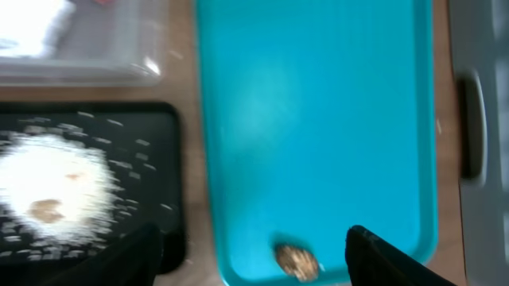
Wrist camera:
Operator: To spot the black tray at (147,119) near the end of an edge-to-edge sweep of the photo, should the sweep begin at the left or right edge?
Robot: right
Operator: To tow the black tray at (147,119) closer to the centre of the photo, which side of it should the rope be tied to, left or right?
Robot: right
